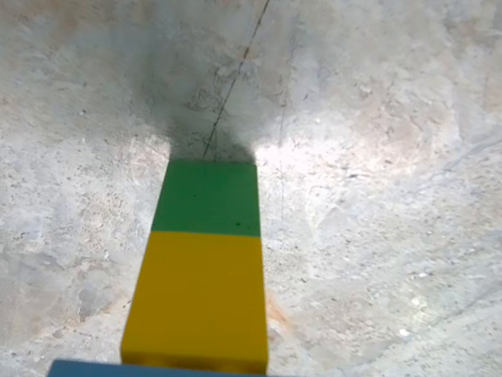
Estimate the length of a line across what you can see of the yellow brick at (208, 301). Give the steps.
Physical size ≈ 3.0 cm
Edges: (134, 297), (264, 305)
Size in the image = √((264 - 134)² + (305 - 297)²) = 130 px
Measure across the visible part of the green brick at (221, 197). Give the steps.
Physical size ≈ 3.0 cm
Edges: (160, 194), (258, 200)
Size in the image = √((258 - 160)² + (200 - 194)²) = 98 px
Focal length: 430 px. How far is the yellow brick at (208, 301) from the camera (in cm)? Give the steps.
Distance from the camera = focal length · physical size / size in the image = 430 · 3.0 / 130 = 9.9 cm
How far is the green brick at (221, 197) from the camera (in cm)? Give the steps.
Distance from the camera = focal length · physical size / size in the image = 430 · 3.0 / 98 = 13.2 cm
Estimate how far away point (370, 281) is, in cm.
17.7
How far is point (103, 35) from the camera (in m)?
0.13
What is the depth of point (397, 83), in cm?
13.7
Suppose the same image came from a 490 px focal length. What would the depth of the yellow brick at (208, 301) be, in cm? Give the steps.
Distance from the camera = focal length · physical size / size in the image = 490 · 3.0 / 130 = 11.3 cm
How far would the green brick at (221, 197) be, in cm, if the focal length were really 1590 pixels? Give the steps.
Distance from the camera = focal length · physical size / size in the image = 1590 · 3.0 / 98 = 48.7 cm
